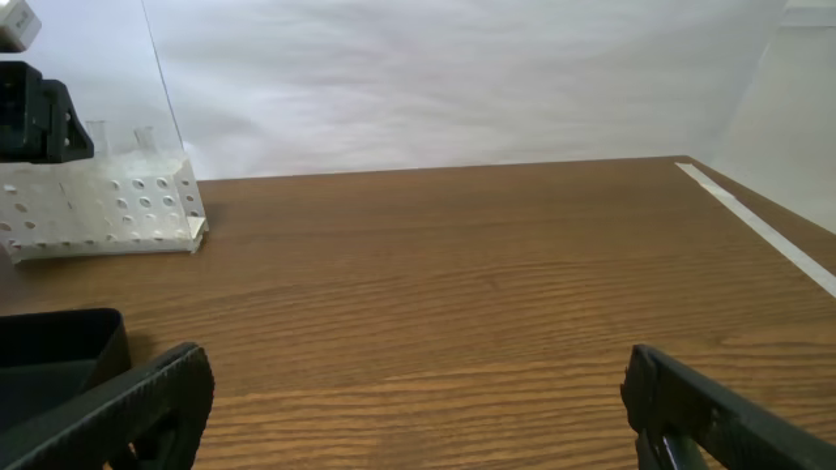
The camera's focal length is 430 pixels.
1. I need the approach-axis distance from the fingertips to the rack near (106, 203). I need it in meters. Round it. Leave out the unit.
0.27
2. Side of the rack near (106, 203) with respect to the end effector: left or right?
left
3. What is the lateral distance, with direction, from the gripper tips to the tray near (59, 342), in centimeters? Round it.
27 left
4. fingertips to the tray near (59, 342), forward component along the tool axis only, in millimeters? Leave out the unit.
130
